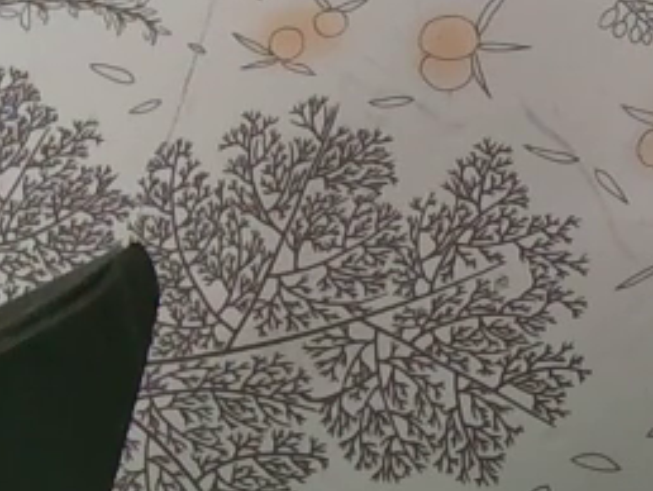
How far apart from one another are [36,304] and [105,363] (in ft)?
0.054

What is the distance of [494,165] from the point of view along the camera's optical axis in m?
0.176

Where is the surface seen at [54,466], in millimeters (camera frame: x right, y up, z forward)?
(-31, -25, 124)

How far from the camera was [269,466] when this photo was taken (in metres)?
0.174

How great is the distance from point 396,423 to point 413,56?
0.066 meters

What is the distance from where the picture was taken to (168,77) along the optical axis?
0.190m

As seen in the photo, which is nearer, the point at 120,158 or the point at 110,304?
the point at 110,304

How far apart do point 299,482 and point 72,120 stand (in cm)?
7.8

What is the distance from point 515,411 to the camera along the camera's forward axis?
0.168 metres

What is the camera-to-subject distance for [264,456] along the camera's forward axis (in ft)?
0.572

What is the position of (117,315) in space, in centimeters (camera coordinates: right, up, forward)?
(-2.8, -0.9, 14.2)

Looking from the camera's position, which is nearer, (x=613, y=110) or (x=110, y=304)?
(x=110, y=304)

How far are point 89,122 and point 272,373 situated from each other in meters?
0.058

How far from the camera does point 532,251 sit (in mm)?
172

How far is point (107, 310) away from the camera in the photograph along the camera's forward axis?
0.138m

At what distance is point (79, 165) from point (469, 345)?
7.8 centimetres

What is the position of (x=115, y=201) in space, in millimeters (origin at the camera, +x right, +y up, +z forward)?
(-38, 8, 187)

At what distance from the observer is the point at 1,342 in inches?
4.41

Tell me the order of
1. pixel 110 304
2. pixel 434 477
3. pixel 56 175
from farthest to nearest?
pixel 56 175 > pixel 434 477 > pixel 110 304

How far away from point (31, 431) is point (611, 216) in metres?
0.101

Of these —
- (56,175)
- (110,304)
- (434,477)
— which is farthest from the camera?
(56,175)

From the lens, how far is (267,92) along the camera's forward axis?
0.609 ft
